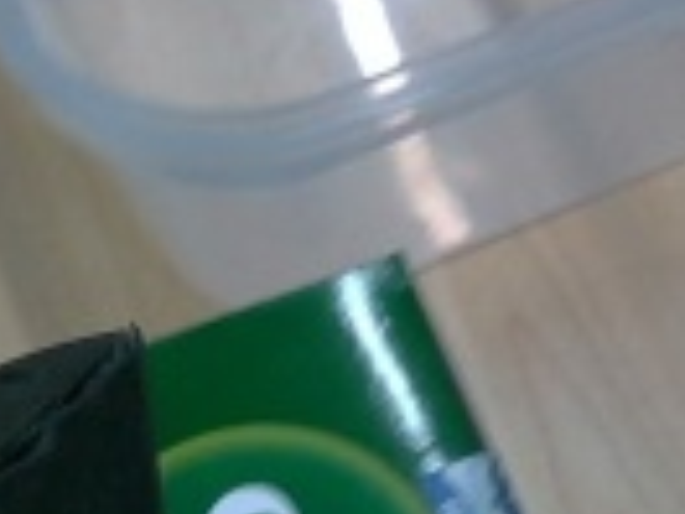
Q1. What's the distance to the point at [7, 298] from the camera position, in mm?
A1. about 252 mm

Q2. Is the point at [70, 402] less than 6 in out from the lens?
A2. yes

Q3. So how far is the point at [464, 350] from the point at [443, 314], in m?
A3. about 0.009 m

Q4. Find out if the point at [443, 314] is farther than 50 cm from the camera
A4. no

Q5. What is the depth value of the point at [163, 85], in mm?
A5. about 265 mm

